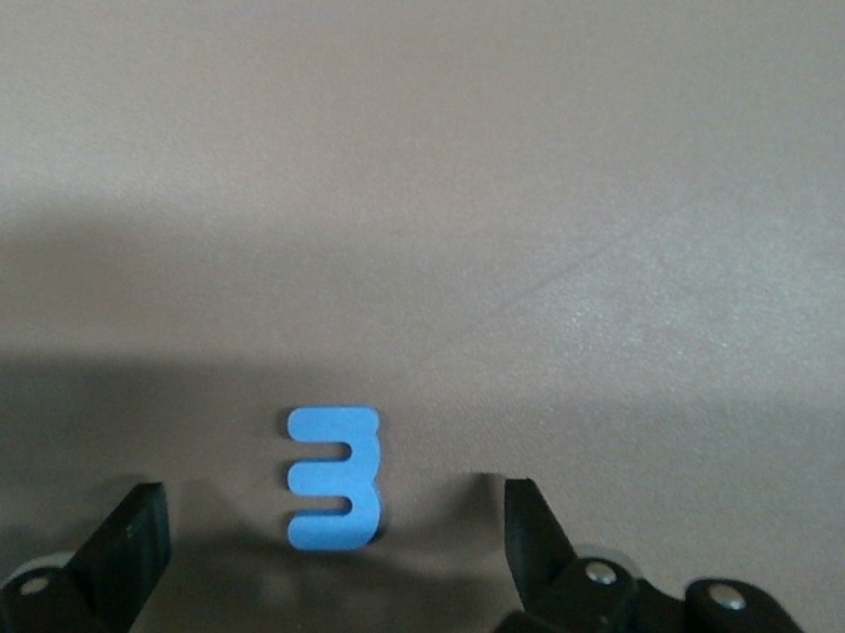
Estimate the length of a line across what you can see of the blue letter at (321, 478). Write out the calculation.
Real span ≈ 2.3 cm
Opposite edges: (287, 478), (373, 478)
Apparent span = 373 − 287 = 86 px
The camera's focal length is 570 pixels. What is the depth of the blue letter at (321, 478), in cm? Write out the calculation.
Distance = focal length × real span / apparent span = 570 × 2.3 / 86 = 15.2 cm
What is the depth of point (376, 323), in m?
0.164
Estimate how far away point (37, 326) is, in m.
0.168
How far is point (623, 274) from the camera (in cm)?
16.3
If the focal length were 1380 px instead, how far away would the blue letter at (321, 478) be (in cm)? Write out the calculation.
Distance = focal length × real span / apparent span = 1380 × 2.3 / 86 = 36.9 cm
